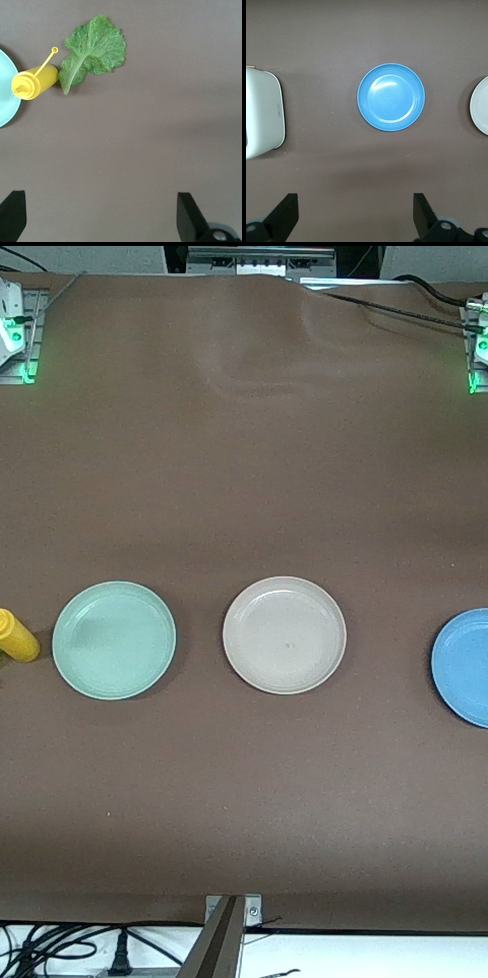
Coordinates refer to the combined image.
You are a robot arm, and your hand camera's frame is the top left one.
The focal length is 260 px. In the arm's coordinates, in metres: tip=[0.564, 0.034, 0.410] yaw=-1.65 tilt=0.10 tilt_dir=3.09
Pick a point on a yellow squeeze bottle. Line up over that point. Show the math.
Yellow squeeze bottle: at (34, 82)
Where the gripper would land: (113, 90)
Offset right in the picture ≈ -0.125 m
Offset up in the picture ≈ 0.038 m
Picture right, in the arm's axes = (cos(yaw), sin(yaw)) = (cos(-1.65), sin(-1.65)) = (-0.079, -0.997)
Picture up, in the arm's axes = (-sin(yaw), cos(yaw)) = (0.997, -0.079)
Move = offset right × picture right + offset up × picture up = -0.125 × (-0.079, -0.997) + 0.038 × (0.997, -0.079) = (0.048, 0.122) m
New position = tip + move = (0.564, 0.034) + (0.048, 0.122) = (0.612, 0.156) m
Length of the move = √(0.048² + 0.122²) = 0.131 m
Lined up before the move (within 0.02 m)? 0.131 ≥ 0.02, so no
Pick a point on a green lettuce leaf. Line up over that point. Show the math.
Green lettuce leaf: at (96, 50)
Where the gripper would land: (113, 90)
Offset right in the picture ≈ -0.033 m
Offset up in the picture ≈ 0.087 m
Picture right, in the arm's axes = (cos(yaw), sin(yaw)) = (cos(-1.65), sin(-1.65)) = (-0.079, -0.997)
Picture up, in the arm's axes = (-sin(yaw), cos(yaw)) = (0.997, -0.079)
Move = offset right × picture right + offset up × picture up = -0.033 × (-0.079, -0.997) + 0.087 × (0.997, -0.079) = (0.089, 0.026) m
New position = tip + move = (0.564, 0.034) + (0.089, 0.026) = (0.653, 0.060) m
Length of the move = √(0.089² + 0.026²) = 0.093 m
Lined up before the move (within 0.02 m)? 0.093 ≥ 0.02, so no
